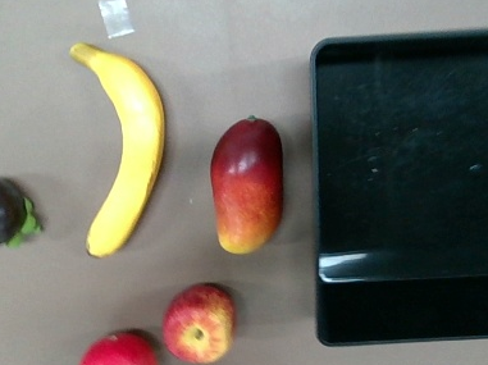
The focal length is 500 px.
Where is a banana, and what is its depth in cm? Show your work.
Location: (126, 149)
Opposite edges: (114, 53), (130, 236)
Size in the image = √((130 − 114)² + (236 − 53)²) = 184 px
Actual size ≈ 15.8 cm
Depth = focal length × actual size / size in the image = 500 × 15.8 / 184 = 42.9 cm
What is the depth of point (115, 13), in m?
0.417
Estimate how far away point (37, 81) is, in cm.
43.8
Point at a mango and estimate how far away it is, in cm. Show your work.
Location: (247, 185)
Opposite edges: (244, 119), (249, 251)
Size in the image = √((249 − 244)² + (251 − 119)²) = 132 px
Actual size ≈ 11.4 cm
Depth = focal length × actual size / size in the image = 500 × 11.4 / 132 = 43.2 cm
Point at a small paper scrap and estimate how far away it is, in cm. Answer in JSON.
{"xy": [114, 14], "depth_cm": 41.7}
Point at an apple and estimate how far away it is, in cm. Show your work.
Location: (199, 322)
Opposite edges: (199, 284), (199, 363)
Size in the image = 363 − 284 = 79 px
Actual size ≈ 7.3 cm
Depth = focal length × actual size / size in the image = 500 × 7.3 / 79 = 46.2 cm
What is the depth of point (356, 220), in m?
0.480
